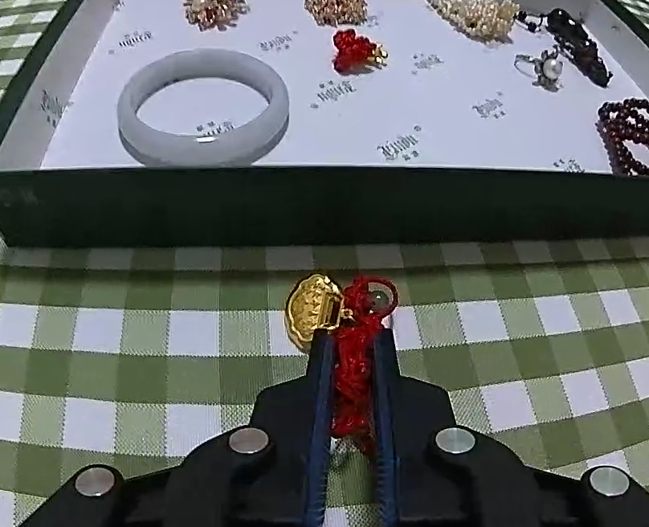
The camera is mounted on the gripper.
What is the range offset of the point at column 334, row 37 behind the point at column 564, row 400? 0.081 m
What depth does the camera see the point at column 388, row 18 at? 0.257 m
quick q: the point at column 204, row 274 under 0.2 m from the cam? yes
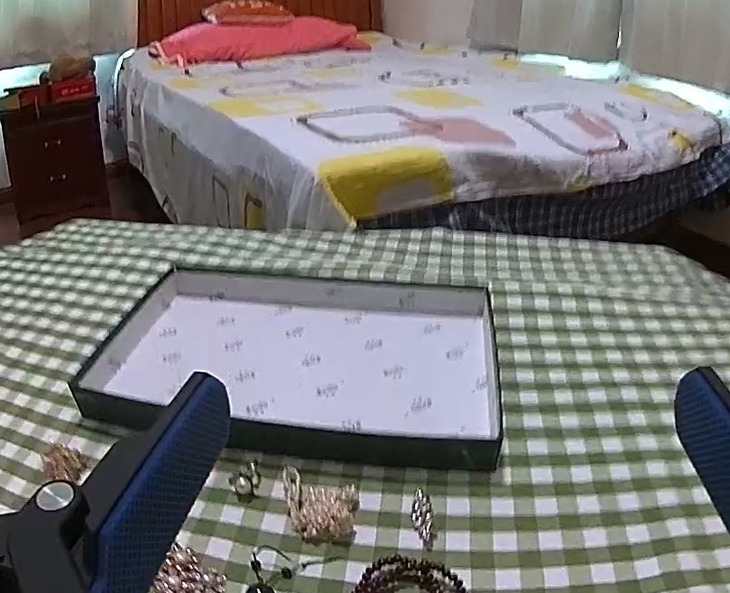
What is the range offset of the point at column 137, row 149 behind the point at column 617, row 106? 0.619 m
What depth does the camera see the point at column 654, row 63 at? 1.536 m
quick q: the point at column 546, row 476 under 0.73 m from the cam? yes
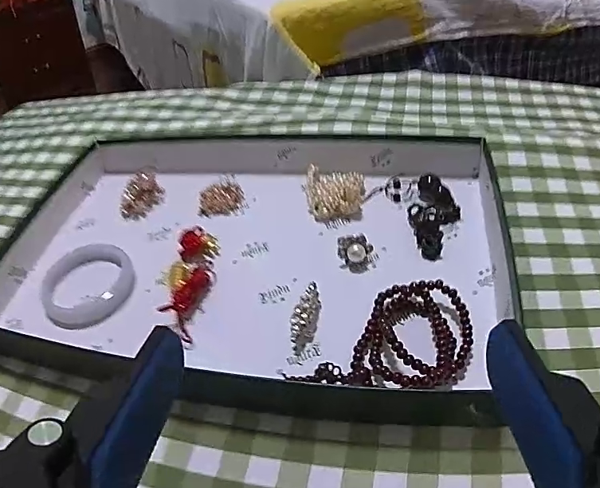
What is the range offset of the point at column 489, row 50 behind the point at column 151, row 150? 0.294 m
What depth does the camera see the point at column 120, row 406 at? 0.086 m
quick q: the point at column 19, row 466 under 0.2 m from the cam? yes
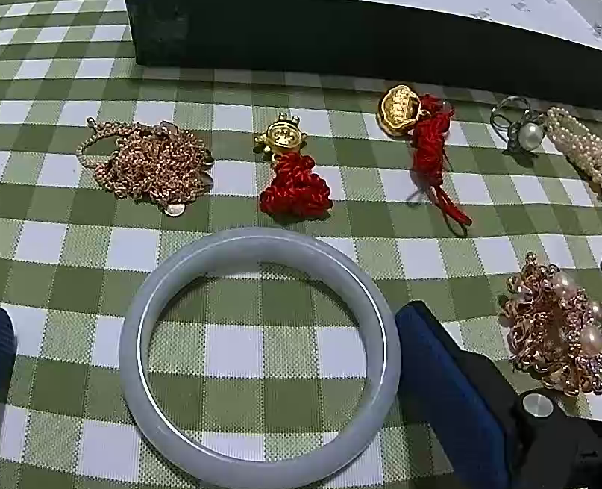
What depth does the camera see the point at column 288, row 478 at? 0.095 m
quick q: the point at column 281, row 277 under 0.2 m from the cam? yes
